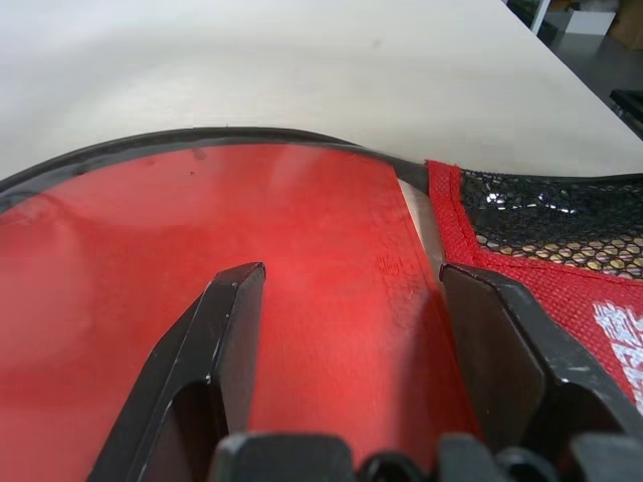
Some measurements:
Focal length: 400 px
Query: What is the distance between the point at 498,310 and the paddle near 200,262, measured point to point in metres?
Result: roughly 0.081 metres
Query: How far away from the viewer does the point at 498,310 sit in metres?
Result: roughly 0.073 metres
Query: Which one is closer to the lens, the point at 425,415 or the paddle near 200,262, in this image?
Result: the point at 425,415
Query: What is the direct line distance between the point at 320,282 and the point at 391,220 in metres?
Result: roughly 0.034 metres
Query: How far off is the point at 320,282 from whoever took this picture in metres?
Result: roughly 0.112 metres
